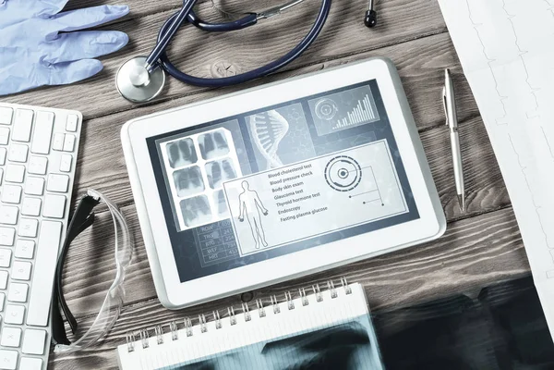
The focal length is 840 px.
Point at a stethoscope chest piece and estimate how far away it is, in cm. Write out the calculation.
Location: (139, 80)
Edge pixels: (117, 74), (162, 88)
Apparent size = sqrt((162 - 117)**2 + (88 - 74)**2) = 47 px
Real size ~ 4.3 cm
Depth = focal length * real size / apparent size = 840 * 4.3 / 47 = 76.9 cm
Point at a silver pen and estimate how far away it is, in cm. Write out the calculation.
Location: (453, 135)
Edge pixels: (446, 68), (463, 211)
Apparent size = sqrt((463 - 446)**2 + (211 - 68)**2) = 144 px
Real size ~ 13.1 cm
Depth = focal length * real size / apparent size = 840 * 13.1 / 144 = 76.4 cm
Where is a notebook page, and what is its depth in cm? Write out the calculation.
Location: (270, 338)
Edge pixels: (119, 358), (372, 326)
Apparent size = sqrt((372 - 119)**2 + (358 - 326)**2) = 255 px
Real size ~ 22.3 cm
Depth = focal length * real size / apparent size = 840 * 22.3 / 255 = 73.5 cm
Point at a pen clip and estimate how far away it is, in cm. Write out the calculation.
Location: (445, 104)
Edge pixels: (443, 87), (447, 125)
Apparent size = sqrt((447 - 443)**2 + (125 - 87)**2) = 38 px
Real size ~ 3.5 cm
Depth = focal length * real size / apparent size = 840 * 3.5 / 38 = 77.4 cm
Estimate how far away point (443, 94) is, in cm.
78.0
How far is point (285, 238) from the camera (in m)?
0.746
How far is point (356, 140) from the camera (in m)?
0.761
